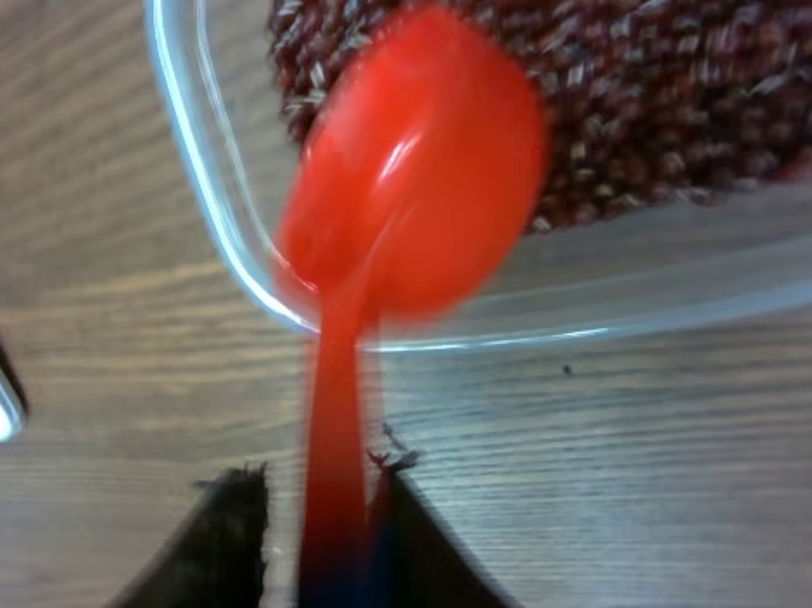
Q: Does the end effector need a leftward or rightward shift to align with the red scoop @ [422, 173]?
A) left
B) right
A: B
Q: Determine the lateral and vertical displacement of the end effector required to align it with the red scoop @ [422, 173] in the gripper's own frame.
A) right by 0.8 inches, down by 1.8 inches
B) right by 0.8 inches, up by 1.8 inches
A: B
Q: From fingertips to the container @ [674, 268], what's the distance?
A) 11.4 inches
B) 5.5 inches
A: B
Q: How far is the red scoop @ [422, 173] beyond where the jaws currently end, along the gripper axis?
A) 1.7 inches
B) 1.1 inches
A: A
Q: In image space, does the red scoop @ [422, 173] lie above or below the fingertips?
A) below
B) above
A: B
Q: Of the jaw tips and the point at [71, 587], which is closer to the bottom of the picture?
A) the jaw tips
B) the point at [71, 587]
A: B
